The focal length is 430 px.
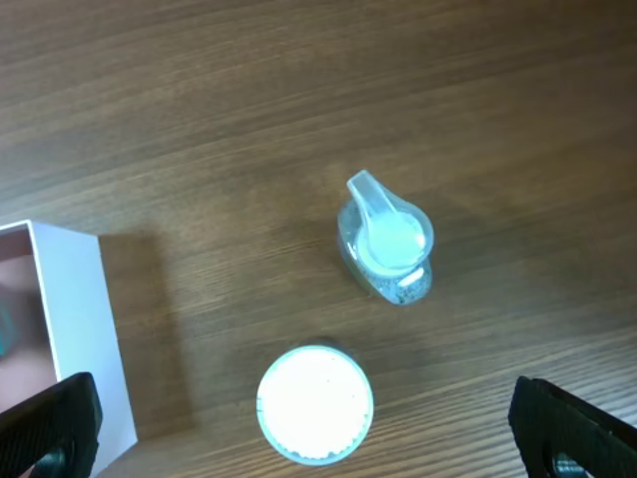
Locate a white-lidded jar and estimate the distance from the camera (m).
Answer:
[315,402], 0.303 m

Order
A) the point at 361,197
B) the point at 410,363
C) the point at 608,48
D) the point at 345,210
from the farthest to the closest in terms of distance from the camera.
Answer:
1. the point at 608,48
2. the point at 410,363
3. the point at 345,210
4. the point at 361,197

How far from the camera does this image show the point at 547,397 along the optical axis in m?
0.08

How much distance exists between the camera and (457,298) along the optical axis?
38.5 centimetres

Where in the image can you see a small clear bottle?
(389,246)

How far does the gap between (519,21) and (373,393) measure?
0.38 meters

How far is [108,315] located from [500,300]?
350mm

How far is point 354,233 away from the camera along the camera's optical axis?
28.7 cm

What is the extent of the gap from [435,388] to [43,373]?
0.35 metres

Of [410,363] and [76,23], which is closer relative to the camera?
[410,363]

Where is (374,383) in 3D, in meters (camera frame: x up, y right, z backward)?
(-0.126, 0.049, -0.378)

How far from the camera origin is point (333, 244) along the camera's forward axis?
15.48 inches

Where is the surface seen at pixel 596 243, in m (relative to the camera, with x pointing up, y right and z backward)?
(-0.004, 0.252, -0.389)

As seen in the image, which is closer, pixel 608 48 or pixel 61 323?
pixel 61 323

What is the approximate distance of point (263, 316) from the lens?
386mm

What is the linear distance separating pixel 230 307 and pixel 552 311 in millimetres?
288

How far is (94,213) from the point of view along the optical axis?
15.76 inches

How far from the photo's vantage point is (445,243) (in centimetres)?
39.2

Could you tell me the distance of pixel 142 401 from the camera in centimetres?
37.8
